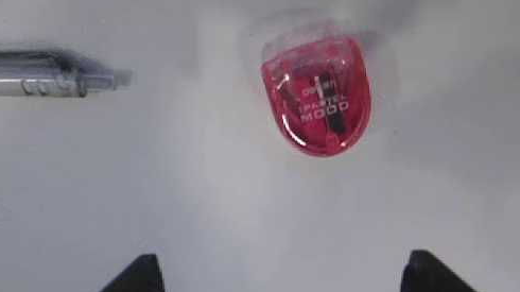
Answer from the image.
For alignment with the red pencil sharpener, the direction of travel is right.
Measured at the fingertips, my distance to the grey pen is 12.3 centimetres.
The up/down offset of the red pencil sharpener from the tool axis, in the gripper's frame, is 2.2 centimetres up.
